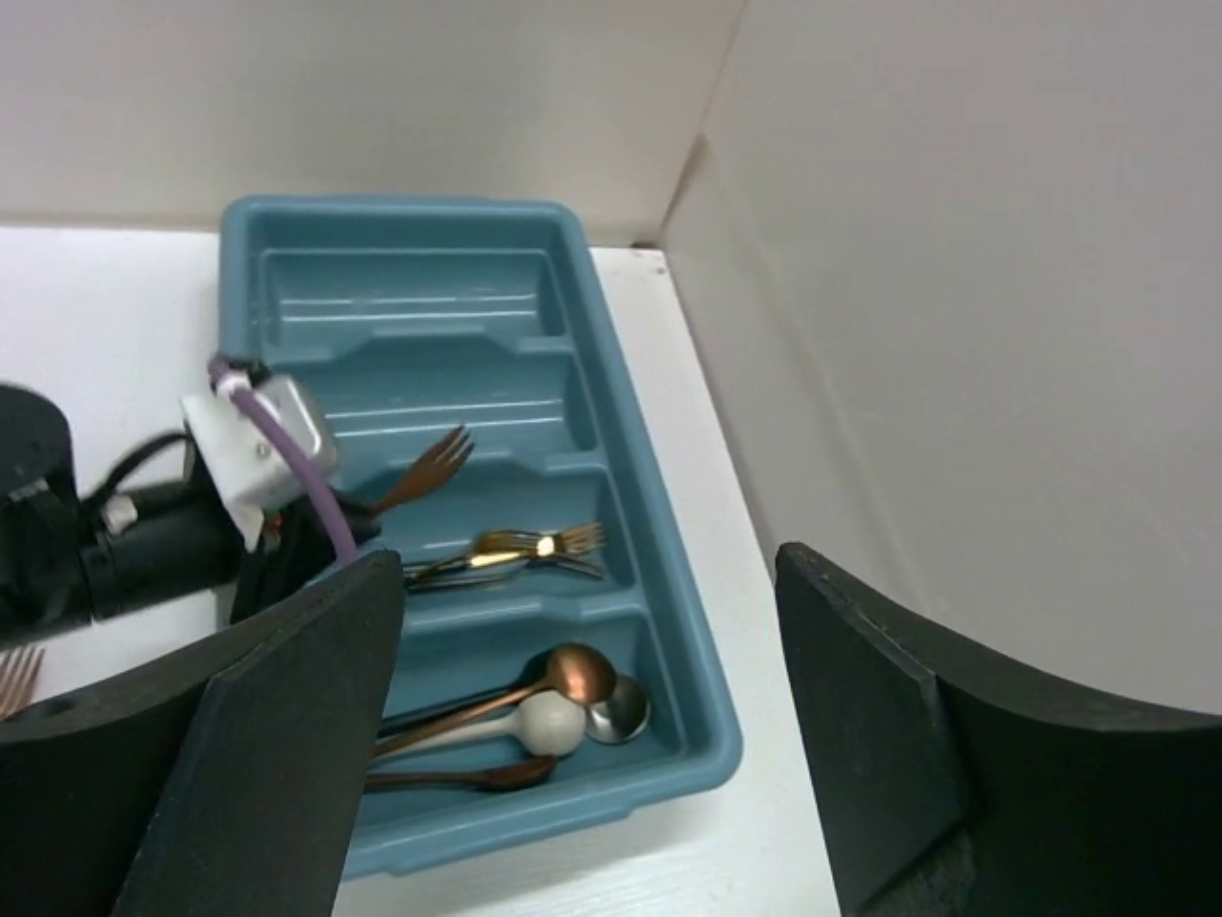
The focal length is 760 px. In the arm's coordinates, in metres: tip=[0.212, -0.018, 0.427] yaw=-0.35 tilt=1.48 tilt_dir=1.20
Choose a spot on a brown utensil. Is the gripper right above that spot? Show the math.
Brown utensil: at (520, 774)
Going straight down, the gripper lands at: (473, 829)
Gap right in the image ≈ 0.029 m
Gap up in the image ≈ 0.039 m
Image right, in the arm's axes = (cos(yaw), sin(yaw)) = (cos(-0.35), sin(-0.35)) = (0.939, -0.343)
Image up, in the arm's axes = (-sin(yaw), cos(yaw)) = (0.343, 0.939)
Move = gap right * image right + gap up * image up = 0.029 * (0.939, -0.343) + 0.039 * (0.343, 0.939) = (0.041, 0.027) m
Goal = tip + move = (0.212, -0.018) + (0.041, 0.027) = (0.253, 0.009) m
Length of the move = sqrt(0.041^2 + 0.027^2) = 0.049 m
Lined up (within 0.02 m)? 0.049 >= 0.02, so no
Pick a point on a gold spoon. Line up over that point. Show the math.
Gold spoon: at (579, 673)
Going straight down, the gripper lands at: (473, 829)
Gap right in the image ≈ 0.065 m
Gap up in the image ≈ 0.107 m
Image right, in the arm's axes = (cos(yaw), sin(yaw)) = (cos(-0.35), sin(-0.35)) = (0.939, -0.343)
Image up, in the arm's axes = (-sin(yaw), cos(yaw)) = (0.343, 0.939)
Move = gap right * image right + gap up * image up = 0.065 * (0.939, -0.343) + 0.107 * (0.343, 0.939) = (0.098, 0.078) m
Goal = tip + move = (0.212, -0.018) + (0.098, 0.078) = (0.310, 0.060) m
Length of the move = sqrt(0.098^2 + 0.078^2) = 0.125 m
Lined up before the move (within 0.02 m)? 0.125 >= 0.02, so no
